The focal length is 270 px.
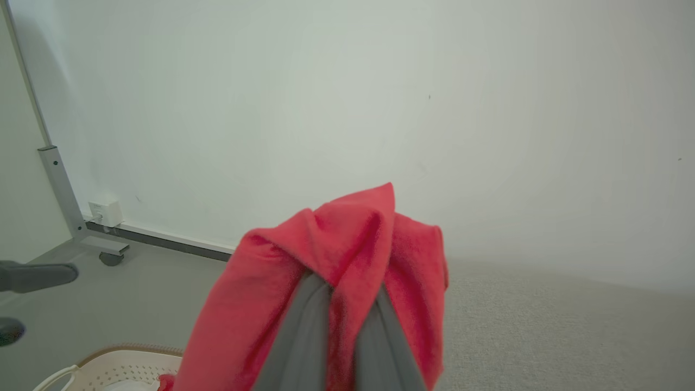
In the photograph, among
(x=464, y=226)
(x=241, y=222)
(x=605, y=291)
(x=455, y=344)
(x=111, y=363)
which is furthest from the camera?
(x=241, y=222)

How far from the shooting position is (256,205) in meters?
0.789

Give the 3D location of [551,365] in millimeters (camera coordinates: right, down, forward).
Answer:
(225, 162, 274)

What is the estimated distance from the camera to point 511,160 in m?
0.583

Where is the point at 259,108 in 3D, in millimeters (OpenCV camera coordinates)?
(-216, -271, 661)

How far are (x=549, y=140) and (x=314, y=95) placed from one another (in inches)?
20.78

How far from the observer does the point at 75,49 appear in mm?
693

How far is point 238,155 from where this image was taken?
72.8 cm

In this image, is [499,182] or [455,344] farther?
[499,182]

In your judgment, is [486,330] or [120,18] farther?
[120,18]

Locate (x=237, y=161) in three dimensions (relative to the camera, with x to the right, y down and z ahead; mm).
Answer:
(-303, -156, 739)

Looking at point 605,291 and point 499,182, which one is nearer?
point 605,291

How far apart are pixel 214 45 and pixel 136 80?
272mm

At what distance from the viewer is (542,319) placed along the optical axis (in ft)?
1.092

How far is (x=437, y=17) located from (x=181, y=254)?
3.347ft

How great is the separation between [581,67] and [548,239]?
1.257 ft

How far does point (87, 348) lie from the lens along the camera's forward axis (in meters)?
0.598

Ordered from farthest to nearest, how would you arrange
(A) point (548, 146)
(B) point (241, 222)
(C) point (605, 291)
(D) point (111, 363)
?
(B) point (241, 222), (A) point (548, 146), (D) point (111, 363), (C) point (605, 291)

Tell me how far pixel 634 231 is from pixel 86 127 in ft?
5.093

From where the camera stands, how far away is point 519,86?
0.520 meters

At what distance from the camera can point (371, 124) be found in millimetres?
619

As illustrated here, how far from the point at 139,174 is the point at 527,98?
108.3cm

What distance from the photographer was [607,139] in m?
0.521
